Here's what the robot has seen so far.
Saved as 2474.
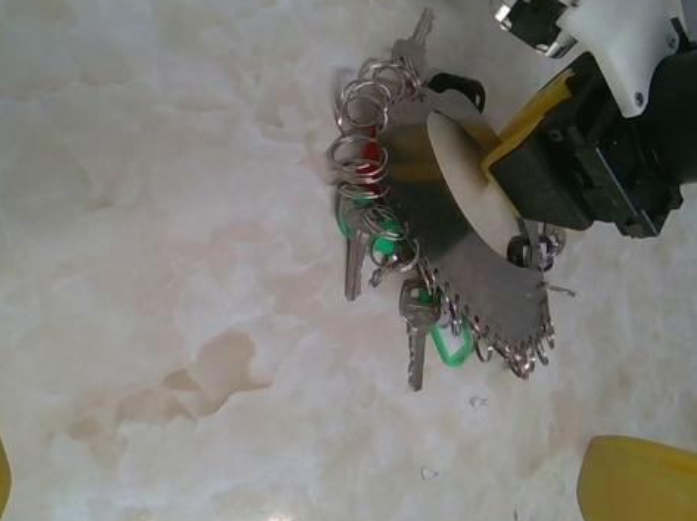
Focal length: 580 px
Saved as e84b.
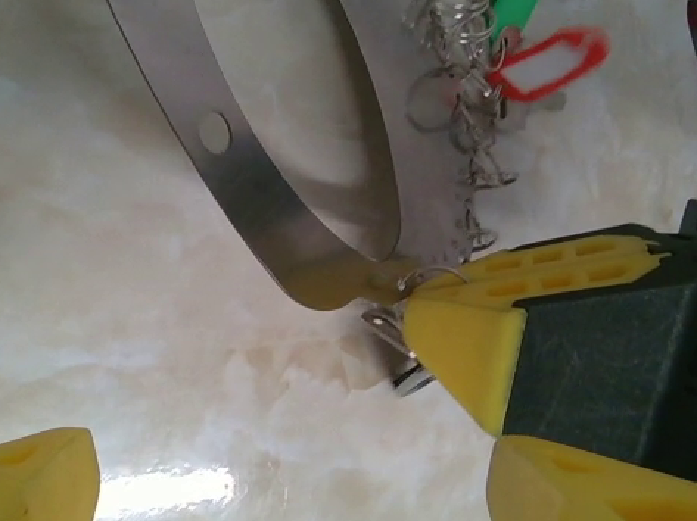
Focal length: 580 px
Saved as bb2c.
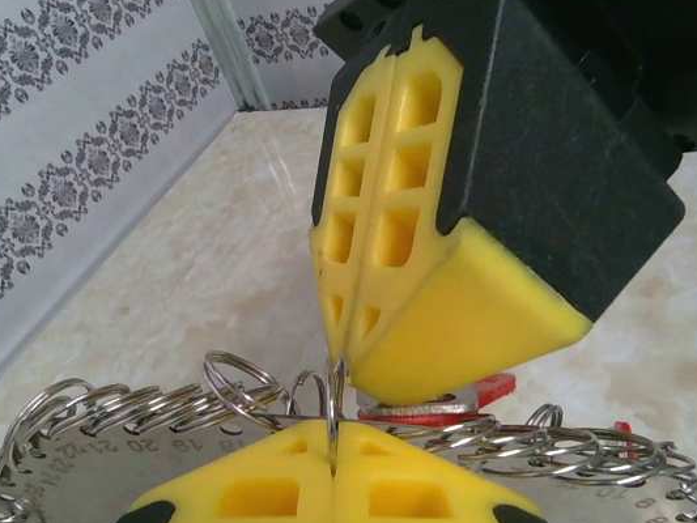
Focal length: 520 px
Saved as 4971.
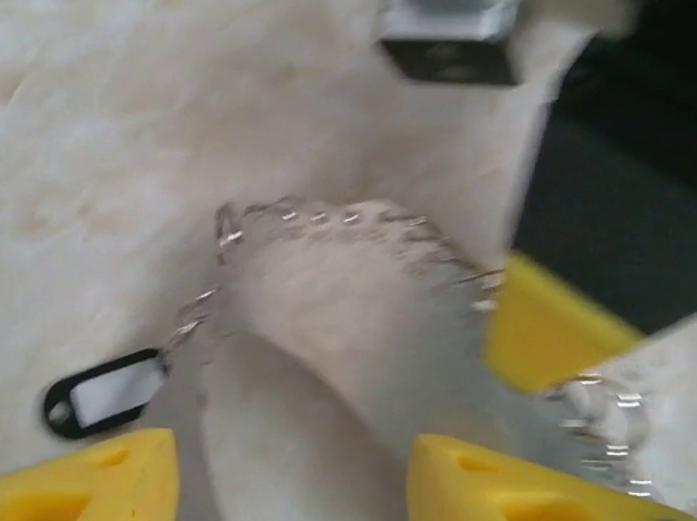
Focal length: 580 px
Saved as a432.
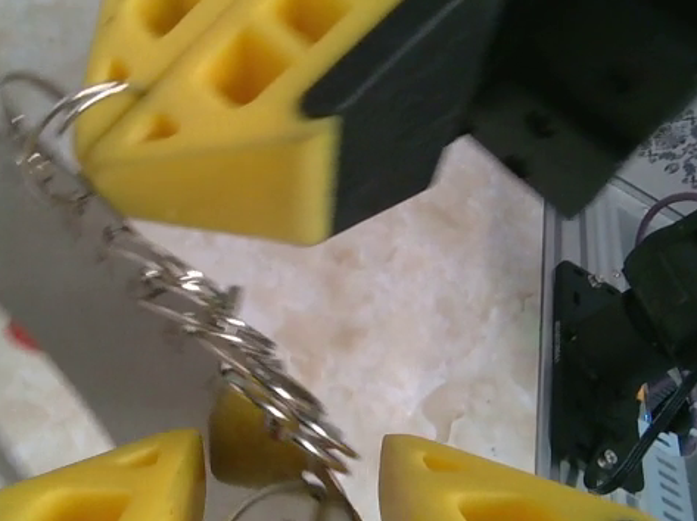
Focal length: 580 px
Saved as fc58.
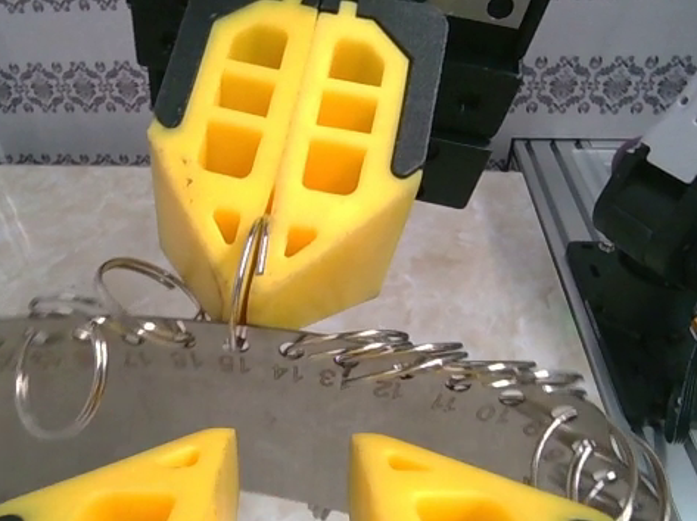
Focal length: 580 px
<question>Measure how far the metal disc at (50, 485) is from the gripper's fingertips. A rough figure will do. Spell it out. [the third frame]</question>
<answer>Three inches</answer>
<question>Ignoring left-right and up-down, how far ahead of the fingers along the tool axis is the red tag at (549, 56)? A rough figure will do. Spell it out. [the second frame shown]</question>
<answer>Seven inches</answer>
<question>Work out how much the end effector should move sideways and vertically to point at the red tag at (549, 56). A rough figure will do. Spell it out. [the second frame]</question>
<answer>Right by four inches, up by two inches</answer>
